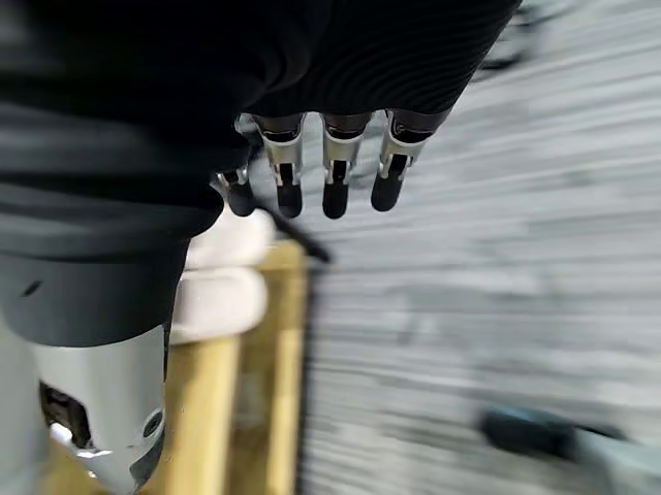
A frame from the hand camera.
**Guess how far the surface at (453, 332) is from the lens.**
63.8 cm

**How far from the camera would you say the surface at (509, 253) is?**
64.1 cm

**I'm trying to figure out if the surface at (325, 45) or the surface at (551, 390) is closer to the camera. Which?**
the surface at (325, 45)

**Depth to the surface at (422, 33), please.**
6.3 cm

